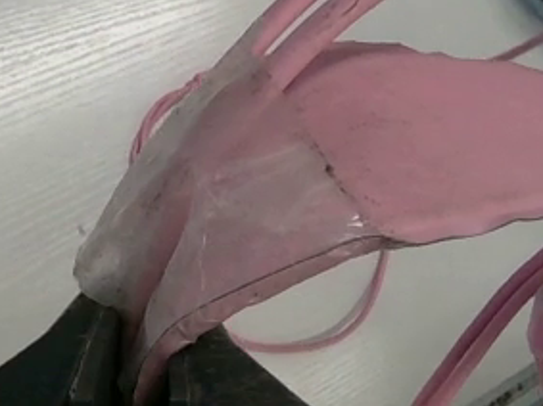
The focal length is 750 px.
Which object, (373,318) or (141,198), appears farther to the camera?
(373,318)

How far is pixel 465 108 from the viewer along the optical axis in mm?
123

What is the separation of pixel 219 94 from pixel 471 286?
1.240 feet

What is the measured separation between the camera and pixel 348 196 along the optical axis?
0.109 meters

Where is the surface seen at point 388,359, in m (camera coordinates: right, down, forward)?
(0.066, 0.090, 0.442)

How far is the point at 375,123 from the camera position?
0.389 ft

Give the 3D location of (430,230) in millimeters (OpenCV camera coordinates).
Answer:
(22, 4, 108)

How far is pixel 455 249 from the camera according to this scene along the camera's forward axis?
472mm

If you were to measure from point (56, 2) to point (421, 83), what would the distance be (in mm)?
305

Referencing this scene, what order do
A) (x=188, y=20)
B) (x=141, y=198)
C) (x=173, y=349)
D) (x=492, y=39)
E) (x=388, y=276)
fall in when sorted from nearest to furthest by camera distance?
1. (x=173, y=349)
2. (x=141, y=198)
3. (x=188, y=20)
4. (x=388, y=276)
5. (x=492, y=39)

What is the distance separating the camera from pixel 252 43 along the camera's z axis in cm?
12.8

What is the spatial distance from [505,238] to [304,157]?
0.402 meters

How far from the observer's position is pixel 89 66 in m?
0.388

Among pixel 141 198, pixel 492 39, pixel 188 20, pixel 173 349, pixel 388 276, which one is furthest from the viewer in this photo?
pixel 492 39

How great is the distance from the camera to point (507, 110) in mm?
124

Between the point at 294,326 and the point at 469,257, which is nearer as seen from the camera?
the point at 294,326

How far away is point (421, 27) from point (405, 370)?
0.210 metres

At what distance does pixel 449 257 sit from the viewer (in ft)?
1.540

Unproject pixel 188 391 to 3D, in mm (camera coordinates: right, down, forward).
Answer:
(-10, 22, 86)

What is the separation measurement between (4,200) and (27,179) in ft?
0.052

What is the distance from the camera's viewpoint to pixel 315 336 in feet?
1.391

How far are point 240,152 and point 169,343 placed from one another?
32mm

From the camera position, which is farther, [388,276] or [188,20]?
[388,276]
